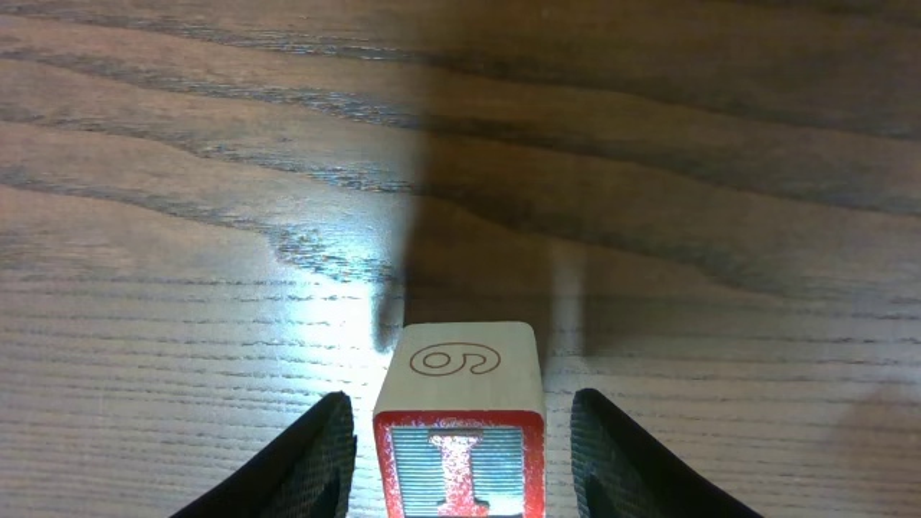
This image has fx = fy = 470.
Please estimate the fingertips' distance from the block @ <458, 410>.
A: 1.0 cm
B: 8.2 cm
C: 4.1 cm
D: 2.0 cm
D
